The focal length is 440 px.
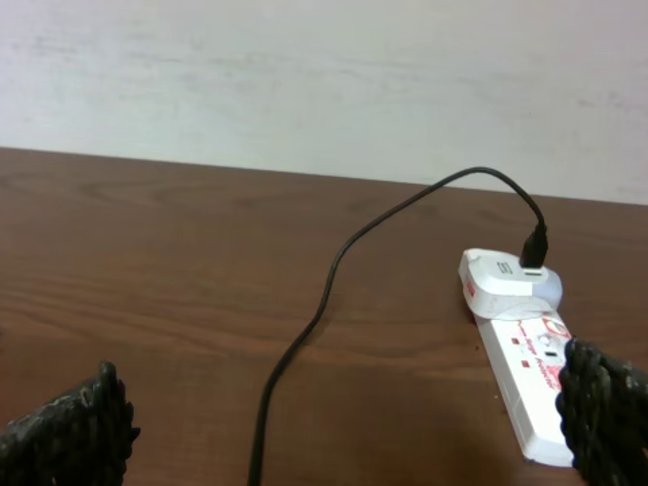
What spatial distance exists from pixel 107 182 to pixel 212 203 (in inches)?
5.83

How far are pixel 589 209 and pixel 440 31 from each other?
308 mm

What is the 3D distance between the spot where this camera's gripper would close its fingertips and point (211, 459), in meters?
0.19

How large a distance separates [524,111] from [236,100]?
37.4cm

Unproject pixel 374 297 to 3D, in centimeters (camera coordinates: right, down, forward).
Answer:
(4.5, 4.9, 39.1)

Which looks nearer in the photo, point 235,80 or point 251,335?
point 251,335

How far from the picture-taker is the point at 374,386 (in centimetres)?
30.4

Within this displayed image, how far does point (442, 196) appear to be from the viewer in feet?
1.93

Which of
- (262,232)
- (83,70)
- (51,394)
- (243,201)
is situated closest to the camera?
(51,394)

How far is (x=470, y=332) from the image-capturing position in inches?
14.12

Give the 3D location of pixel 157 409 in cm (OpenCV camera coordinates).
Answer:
(-10.6, 10.6, 27.9)

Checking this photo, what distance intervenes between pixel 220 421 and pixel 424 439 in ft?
0.42

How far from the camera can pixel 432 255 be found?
458mm

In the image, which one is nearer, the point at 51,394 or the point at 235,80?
the point at 51,394

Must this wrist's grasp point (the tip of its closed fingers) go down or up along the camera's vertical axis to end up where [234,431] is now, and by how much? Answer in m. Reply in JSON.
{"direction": "down", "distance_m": 0.081}

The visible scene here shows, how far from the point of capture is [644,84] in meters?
0.53

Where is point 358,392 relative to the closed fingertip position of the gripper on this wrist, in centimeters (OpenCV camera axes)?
(2.2, 6.8, 20.5)

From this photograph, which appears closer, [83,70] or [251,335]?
[251,335]

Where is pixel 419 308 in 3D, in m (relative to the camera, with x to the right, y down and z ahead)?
(0.083, 0.057, 0.381)

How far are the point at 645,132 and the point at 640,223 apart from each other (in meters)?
0.12

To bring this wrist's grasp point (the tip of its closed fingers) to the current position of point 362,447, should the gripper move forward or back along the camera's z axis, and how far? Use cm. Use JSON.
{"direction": "forward", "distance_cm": 16.9}

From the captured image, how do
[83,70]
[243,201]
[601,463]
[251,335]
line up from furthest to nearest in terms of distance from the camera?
[83,70], [243,201], [251,335], [601,463]

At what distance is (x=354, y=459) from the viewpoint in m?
0.26

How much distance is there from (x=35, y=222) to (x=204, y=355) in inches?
11.22

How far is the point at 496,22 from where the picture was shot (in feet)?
1.68

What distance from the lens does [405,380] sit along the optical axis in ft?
1.02

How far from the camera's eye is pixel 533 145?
22.76 inches
